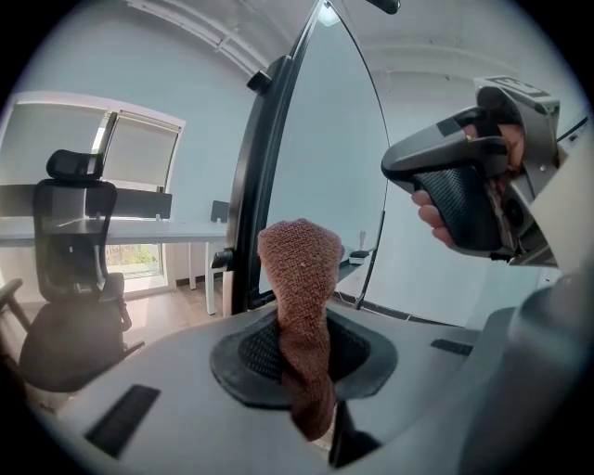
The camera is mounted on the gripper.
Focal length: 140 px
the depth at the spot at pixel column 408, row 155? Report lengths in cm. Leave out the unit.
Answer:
8.8
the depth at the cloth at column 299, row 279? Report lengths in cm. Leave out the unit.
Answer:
7.7
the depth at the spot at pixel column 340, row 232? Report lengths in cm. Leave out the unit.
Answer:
36.1
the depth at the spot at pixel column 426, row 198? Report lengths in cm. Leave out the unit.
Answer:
9.4
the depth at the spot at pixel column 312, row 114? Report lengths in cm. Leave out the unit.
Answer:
18.2
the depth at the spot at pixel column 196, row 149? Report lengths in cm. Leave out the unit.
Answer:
116.1
